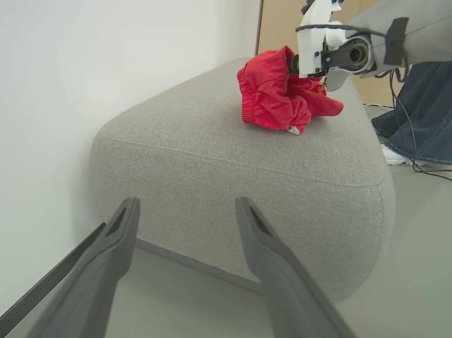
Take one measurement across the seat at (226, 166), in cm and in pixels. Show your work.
Real size ≈ 52.2 cm
Edges: (93, 139), (395, 202)
Apparent size = √((395 − 93)² + (202 − 139)²) = 309 px
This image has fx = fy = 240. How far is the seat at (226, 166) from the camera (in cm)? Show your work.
Depth = focal length × real size / apparent size = 240 × 52.2 / 309 = 40.5 cm
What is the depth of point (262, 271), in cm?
8.2
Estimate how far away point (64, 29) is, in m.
0.432
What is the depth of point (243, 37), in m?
1.360
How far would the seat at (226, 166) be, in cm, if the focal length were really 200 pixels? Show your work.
Depth = focal length × real size / apparent size = 200 × 52.2 / 309 = 33.8 cm
